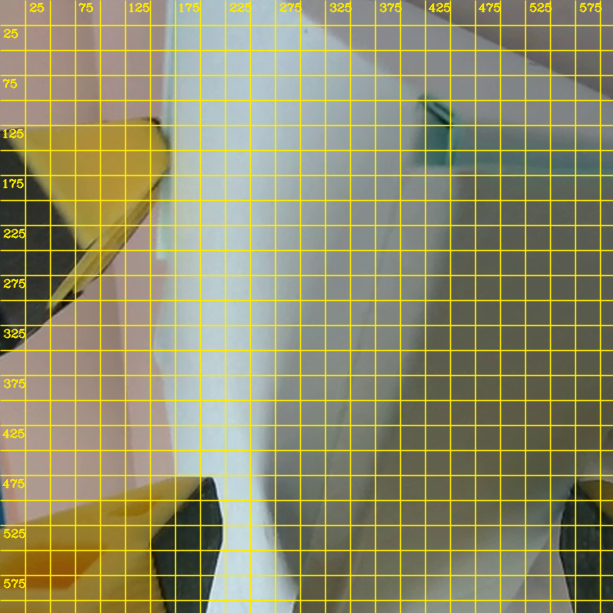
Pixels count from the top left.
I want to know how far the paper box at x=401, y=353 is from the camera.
56 millimeters
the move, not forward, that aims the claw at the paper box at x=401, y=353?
right by 1 millimeter and up by 42 millimeters
